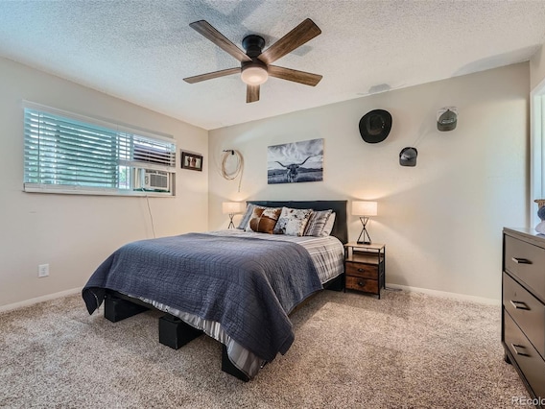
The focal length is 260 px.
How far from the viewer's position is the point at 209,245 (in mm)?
2257

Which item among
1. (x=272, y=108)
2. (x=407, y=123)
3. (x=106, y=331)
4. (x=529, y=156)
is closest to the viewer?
(x=106, y=331)

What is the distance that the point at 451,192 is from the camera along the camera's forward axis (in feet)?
9.68

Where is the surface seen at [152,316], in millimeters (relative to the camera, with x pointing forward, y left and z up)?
(2375, 1121, -1038)

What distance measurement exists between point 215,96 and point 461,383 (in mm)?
3566

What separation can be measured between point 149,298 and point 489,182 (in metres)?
3.47

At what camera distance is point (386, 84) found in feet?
10.2

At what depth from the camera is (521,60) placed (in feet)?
8.63

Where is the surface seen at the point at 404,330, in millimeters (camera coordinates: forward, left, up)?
(2143, -1077, -1033)

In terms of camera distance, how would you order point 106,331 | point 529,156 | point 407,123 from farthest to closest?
point 407,123 → point 529,156 → point 106,331

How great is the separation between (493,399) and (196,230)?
13.5 ft

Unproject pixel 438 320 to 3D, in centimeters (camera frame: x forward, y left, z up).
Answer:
(235, -148, -103)

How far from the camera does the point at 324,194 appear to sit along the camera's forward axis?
375cm

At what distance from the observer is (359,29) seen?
2.10m

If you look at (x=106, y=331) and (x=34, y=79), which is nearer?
(x=106, y=331)

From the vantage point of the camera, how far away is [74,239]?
299cm

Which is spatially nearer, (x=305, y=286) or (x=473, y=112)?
(x=305, y=286)

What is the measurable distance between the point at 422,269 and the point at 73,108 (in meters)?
4.52

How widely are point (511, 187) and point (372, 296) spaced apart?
180 cm

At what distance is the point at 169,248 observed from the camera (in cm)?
212

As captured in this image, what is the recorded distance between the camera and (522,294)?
146cm

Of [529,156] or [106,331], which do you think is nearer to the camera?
[106,331]

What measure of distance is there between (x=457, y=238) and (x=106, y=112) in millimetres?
4502
